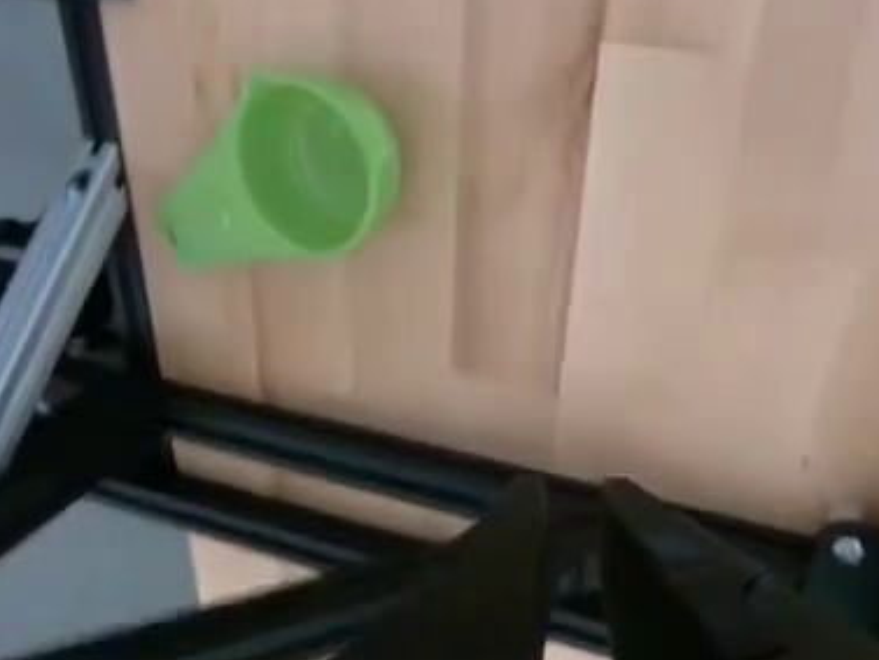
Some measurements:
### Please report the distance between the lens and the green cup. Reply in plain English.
Roughly 272 mm from the viewpoint.

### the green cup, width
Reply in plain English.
I'd put it at 63 mm.

